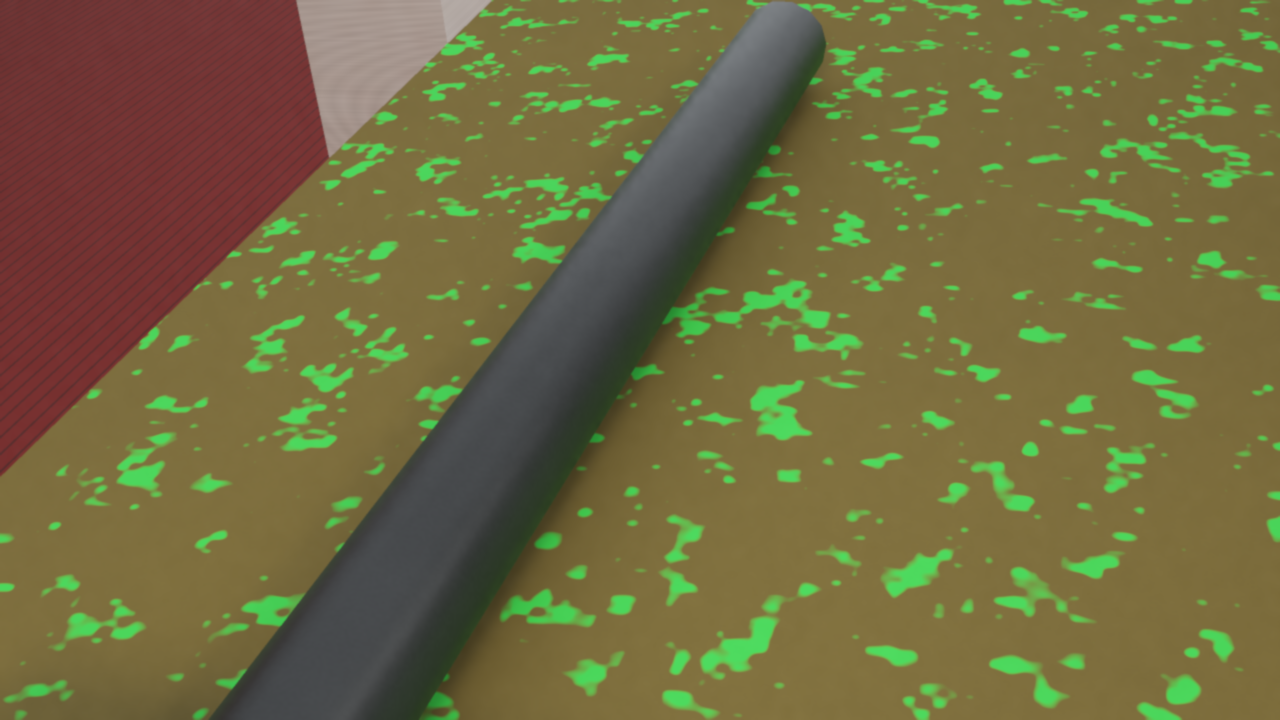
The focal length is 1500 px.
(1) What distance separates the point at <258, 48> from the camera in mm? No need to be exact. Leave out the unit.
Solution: 3218
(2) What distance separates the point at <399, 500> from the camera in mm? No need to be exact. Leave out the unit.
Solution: 237
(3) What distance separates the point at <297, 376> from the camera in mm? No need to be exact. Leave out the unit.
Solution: 322
